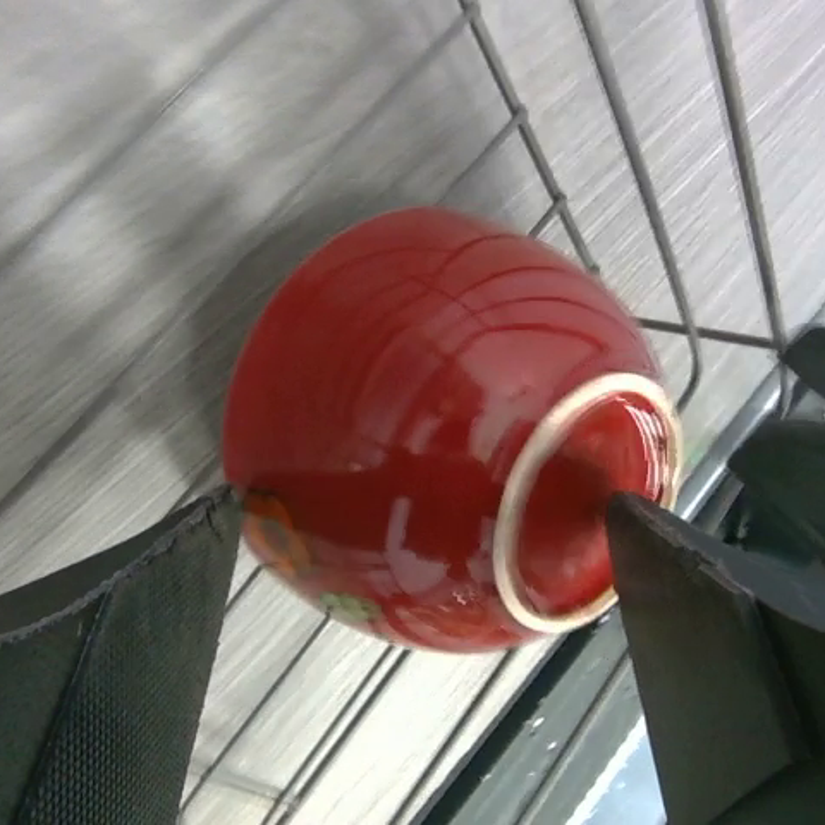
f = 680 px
Q: What's the minimum gripper opening that fits around the red bowl (m)? No need to be exact.
A: Side to side, the width of the red bowl is about 0.09m.
